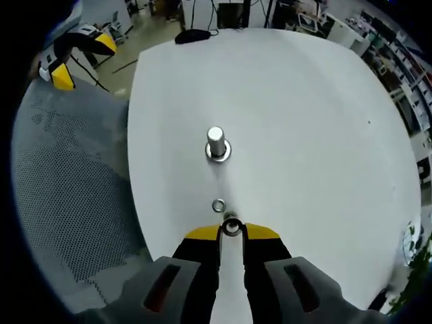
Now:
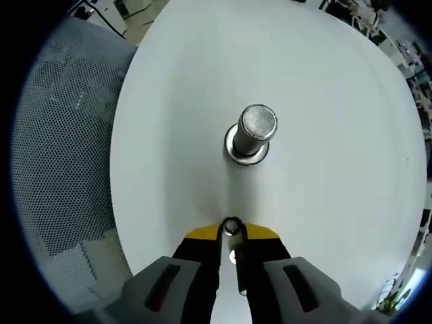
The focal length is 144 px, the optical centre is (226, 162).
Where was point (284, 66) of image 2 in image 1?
[234, 95]
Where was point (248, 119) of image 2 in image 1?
[210, 133]
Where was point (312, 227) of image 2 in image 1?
[283, 193]
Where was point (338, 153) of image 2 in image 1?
[285, 139]
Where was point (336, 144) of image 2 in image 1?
[282, 134]
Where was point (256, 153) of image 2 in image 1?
[224, 153]
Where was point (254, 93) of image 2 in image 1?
[217, 120]
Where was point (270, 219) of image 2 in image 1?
[248, 193]
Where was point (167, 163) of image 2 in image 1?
[174, 175]
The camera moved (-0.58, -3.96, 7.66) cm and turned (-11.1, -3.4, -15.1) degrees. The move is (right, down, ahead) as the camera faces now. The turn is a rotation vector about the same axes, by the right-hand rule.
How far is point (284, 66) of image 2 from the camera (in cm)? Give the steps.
Same point in image 1: (234, 95)
Lens distortion: too large to triangulate
Estimated depth ≈ 13.5 cm
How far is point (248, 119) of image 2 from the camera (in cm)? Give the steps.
Same point in image 1: (210, 133)
Lens distortion: small
With the camera's turn undone = (210, 133) rotated by (11.1, 3.4, 15.1) degrees = (230, 101)
Shift in x = 230 - 248 = -18 px
Pixels from centre = 230 - 226 = 4 px
Depth = (focal length × move right - pixels from centre × move ahead) / shift = (144 × (-0.58) - 4 × 7.66) / (-18) = (-83.52 - 30.64) / (-18) = -114.16 / (-18) = 6.3 cm
